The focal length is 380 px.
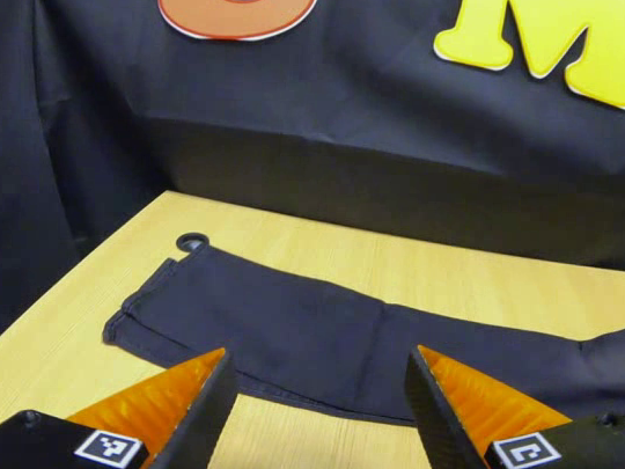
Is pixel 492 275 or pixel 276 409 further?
pixel 492 275

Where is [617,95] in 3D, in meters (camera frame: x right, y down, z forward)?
(0.436, -0.219, 0.359)

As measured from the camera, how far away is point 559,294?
53.4 centimetres

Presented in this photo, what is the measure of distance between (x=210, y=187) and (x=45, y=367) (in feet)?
1.503

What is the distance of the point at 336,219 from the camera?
64.7 cm

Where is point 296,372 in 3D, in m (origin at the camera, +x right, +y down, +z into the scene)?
(-0.019, 0.174, 0.385)

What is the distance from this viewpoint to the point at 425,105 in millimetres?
479

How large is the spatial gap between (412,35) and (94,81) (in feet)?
1.770

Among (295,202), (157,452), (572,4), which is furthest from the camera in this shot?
(295,202)

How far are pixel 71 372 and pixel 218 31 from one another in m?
0.545

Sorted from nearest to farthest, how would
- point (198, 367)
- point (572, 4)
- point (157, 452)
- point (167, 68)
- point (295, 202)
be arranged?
1. point (157, 452)
2. point (198, 367)
3. point (572, 4)
4. point (167, 68)
5. point (295, 202)

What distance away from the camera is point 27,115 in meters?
0.515

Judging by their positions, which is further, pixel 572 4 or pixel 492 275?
pixel 492 275

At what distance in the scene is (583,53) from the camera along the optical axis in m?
0.346

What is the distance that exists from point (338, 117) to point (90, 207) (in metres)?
0.574

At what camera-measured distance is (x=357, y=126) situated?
516mm

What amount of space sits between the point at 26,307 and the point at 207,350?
62.8 centimetres

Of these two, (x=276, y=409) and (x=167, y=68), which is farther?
(x=167, y=68)

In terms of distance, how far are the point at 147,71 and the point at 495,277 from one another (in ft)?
2.301

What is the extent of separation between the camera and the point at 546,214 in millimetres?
532

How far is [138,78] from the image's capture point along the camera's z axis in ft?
1.683

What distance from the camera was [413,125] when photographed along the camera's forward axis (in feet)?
1.639

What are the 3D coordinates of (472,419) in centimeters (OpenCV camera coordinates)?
(4.6, 6.4, 9.0)
